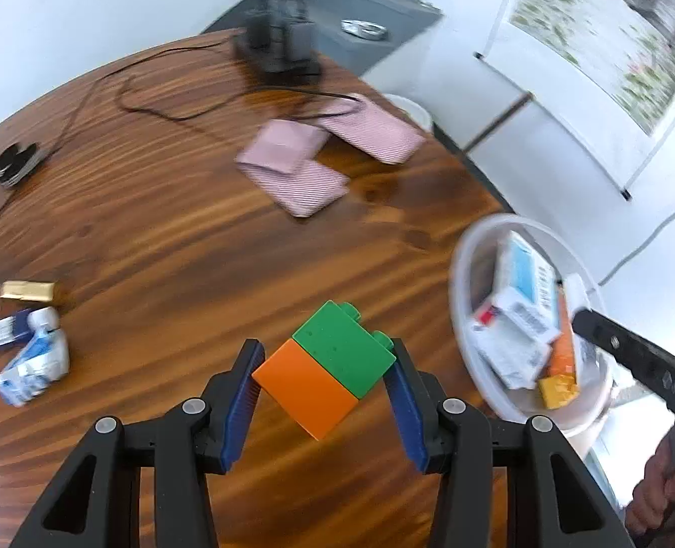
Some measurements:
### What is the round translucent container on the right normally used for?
Holding or storing items.

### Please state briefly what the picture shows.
The picture shows a gripper holding a two-coloured toy block piece over a wooden table with various small items around it.

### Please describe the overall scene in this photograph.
A black gripper with blue inner pads holds a green and orange toy block piece above a wooden table. Folded striped cloths or packets, a dark cable and a few small items lie on the table, while a round translucent container holding assorted packages is at the right. Part of another dark device and a person's fingers are visible at the right edge.

### Quick one: depth of the point at (472, 254)?
about 25.4 cm

### Tell me if the spot at (297, 496) is farther away than the wooden table at (150, 234). Reply YES or NO.
NO

